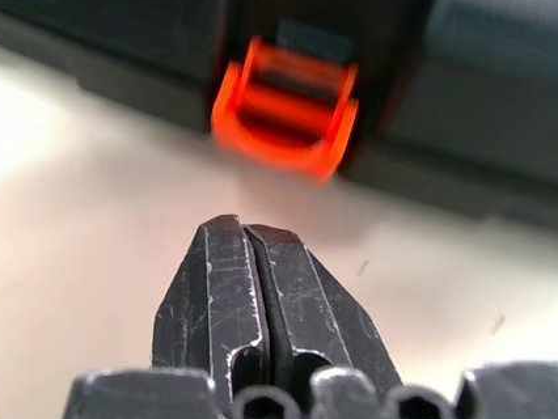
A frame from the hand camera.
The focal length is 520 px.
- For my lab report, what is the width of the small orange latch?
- about 29 mm
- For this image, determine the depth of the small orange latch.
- about 111 mm
